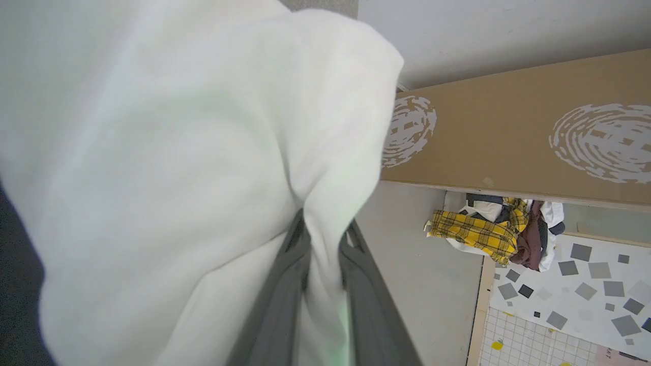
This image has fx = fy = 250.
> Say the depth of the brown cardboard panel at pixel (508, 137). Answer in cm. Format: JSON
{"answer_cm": 46.3}
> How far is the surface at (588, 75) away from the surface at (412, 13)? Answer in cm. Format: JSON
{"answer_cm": 30.8}
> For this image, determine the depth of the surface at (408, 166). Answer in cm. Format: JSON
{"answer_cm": 60.7}
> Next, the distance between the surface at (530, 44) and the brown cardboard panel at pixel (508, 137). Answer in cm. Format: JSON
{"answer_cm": 18.0}
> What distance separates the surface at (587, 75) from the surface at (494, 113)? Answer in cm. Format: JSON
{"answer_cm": 14.4}
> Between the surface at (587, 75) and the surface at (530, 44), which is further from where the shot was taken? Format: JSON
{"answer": "surface at (530, 44)"}
